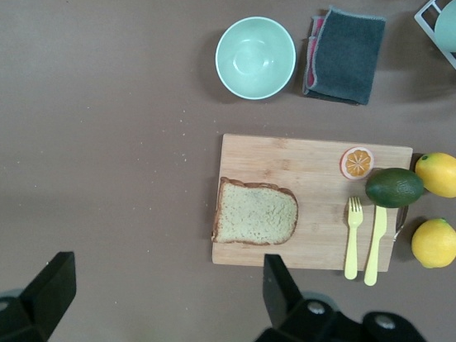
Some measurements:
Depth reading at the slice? Roughly 54.0 centimetres.
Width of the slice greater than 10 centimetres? yes
